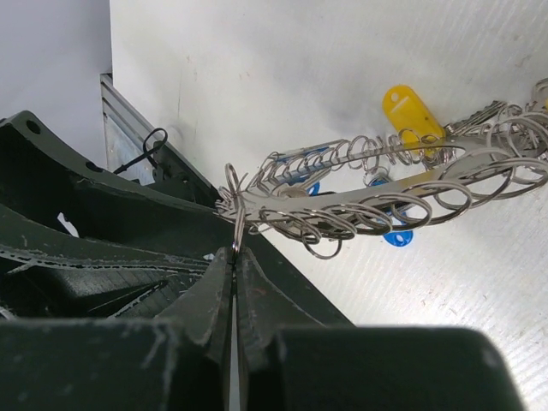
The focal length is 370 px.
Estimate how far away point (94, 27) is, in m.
0.587
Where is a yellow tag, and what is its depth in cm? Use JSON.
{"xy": [408, 113], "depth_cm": 22.5}
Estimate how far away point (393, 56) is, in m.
0.226
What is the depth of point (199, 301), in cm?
8.7
